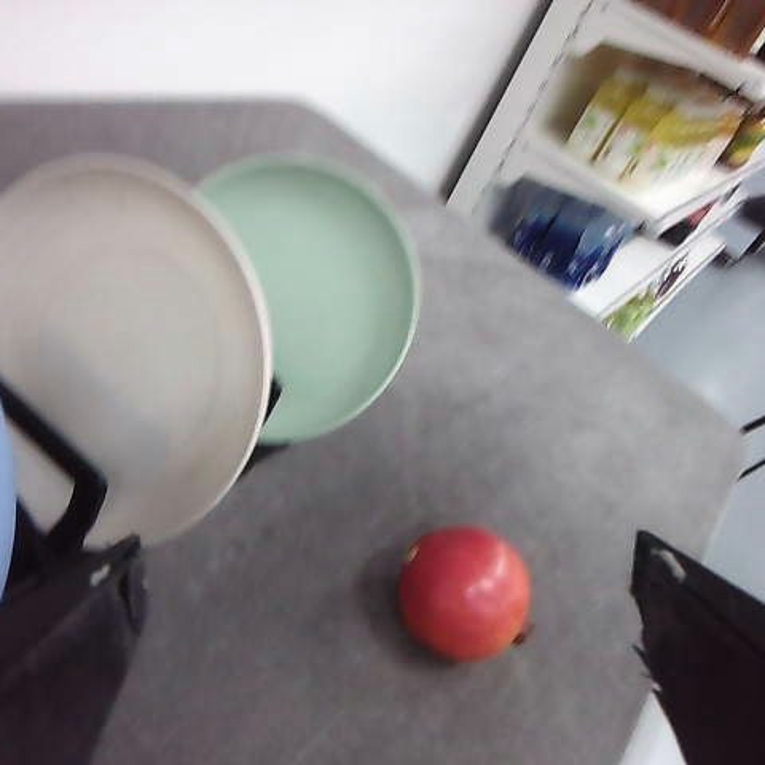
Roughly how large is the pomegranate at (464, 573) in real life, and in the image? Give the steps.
Real size ≈ 7.8 cm
Edge pixels: (464, 526), (464, 659)
Apparent size = 659 − 526 = 133 px
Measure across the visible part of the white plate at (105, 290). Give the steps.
Real size ≈ 20.0 cm
Edge pixels: (37, 171), (222, 497)
Apparent size = √((222 − 37)² + (497 − 171)²) = 375 px
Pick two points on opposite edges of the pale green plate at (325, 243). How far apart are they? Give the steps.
Real size ≈ 19.0 cm
Edge pixels: (289, 156), (354, 416)
Apparent size = √((354 − 289)² + (416 − 156)²) = 268 px
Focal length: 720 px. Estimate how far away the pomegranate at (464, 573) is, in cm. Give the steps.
Depth = focal length × real size / apparent size = 720 × 7.8 / 133 = 42.2 cm
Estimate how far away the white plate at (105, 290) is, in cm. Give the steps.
Depth = focal length × real size / apparent size = 720 × 20.0 / 375 = 38.4 cm
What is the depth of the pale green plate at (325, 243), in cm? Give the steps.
Depth = focal length × real size / apparent size = 720 × 19.0 / 268 = 51.0 cm
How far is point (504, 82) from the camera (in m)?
1.637
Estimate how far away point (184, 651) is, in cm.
39.0
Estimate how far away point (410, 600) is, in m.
0.441
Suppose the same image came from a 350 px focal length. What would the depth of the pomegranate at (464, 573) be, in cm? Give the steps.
Depth = focal length × real size / apparent size = 350 × 7.8 / 133 = 20.5 cm
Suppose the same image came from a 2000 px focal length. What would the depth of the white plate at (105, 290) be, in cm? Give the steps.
Depth = focal length × real size / apparent size = 2000 × 20.0 / 375 = 106.7 cm
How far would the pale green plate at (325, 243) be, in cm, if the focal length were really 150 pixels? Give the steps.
Depth = focal length × real size / apparent size = 150 × 19.0 / 268 = 10.6 cm
